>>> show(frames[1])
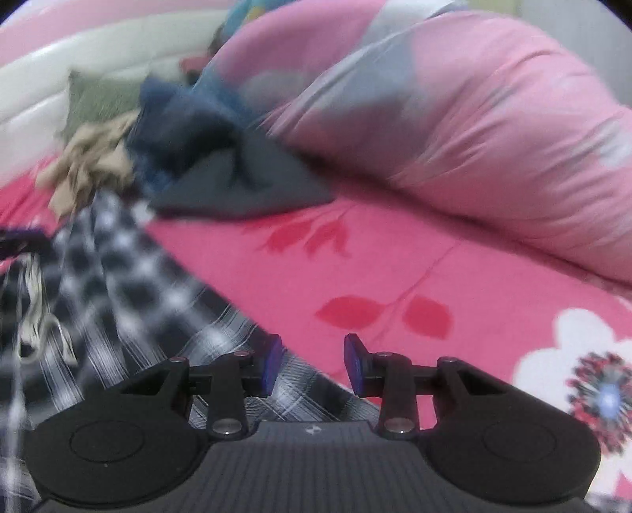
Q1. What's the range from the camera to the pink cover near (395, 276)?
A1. 285 millimetres.

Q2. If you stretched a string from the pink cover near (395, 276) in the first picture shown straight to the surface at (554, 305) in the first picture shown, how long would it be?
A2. 195 millimetres.

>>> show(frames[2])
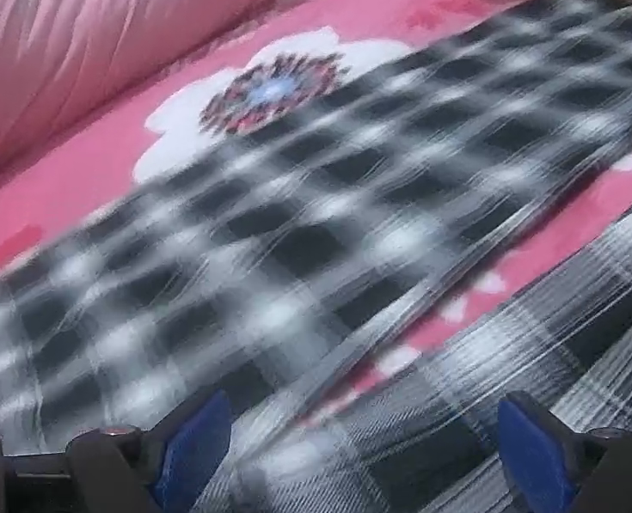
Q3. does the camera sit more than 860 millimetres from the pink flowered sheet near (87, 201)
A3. No.

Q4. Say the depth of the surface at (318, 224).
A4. 303 millimetres.

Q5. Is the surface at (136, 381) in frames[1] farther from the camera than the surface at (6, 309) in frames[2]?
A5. No.

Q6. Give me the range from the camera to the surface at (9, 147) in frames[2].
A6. 548 millimetres.

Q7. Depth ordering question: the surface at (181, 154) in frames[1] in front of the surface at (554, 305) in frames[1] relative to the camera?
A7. No.

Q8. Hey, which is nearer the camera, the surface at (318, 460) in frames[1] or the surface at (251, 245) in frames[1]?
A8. The surface at (318, 460) in frames[1].

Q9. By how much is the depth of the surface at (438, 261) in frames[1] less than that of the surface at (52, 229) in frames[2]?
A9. 127 millimetres.

